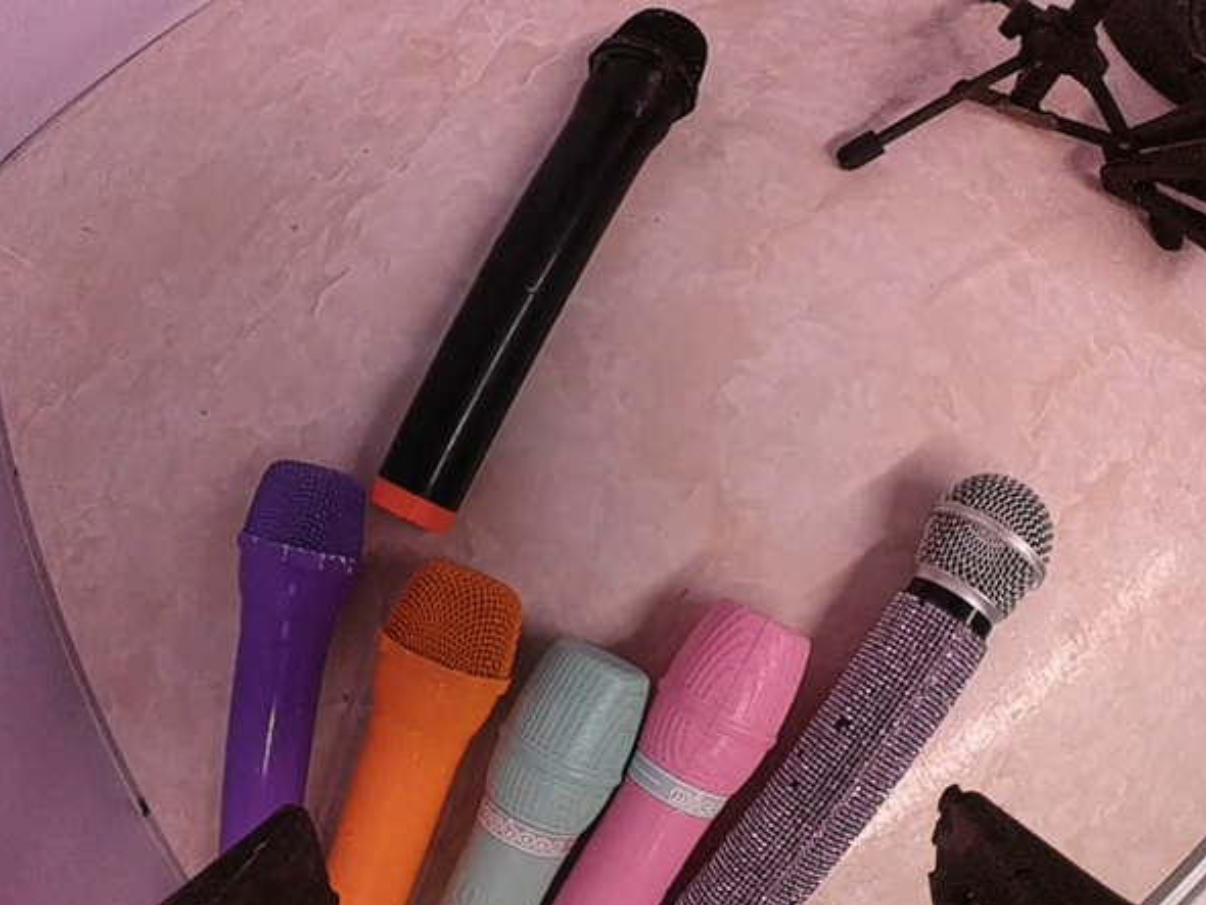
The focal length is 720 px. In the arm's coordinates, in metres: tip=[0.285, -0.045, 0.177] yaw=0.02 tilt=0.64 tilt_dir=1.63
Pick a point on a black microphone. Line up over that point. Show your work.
Black microphone: at (532, 276)
Going straight down, the gripper lands at: (641, 721)
Offset right in the picture ≈ -0.035 m
Offset up in the picture ≈ 0.158 m
Picture right, in the arm's axes = (cos(yaw), sin(yaw)) = (cos(0.02), sin(0.02)) = (1.000, 0.020)
Picture up, in the arm's axes = (-sin(yaw), cos(yaw)) = (-0.020, 1.000)
Move = offset right · picture right + offset up · picture up = -0.035 · (1.000, 0.020) + 0.158 · (-0.020, 1.000) = (-0.038, 0.157) m
Target = tip + move = (0.285, -0.045) + (-0.038, 0.157) = (0.247, 0.112) m
Length of the move = √((-0.038)² + 0.157²) = 0.162 m
Lined up before moving (within 0.02 m)? 0.162 ≥ 0.02, so no
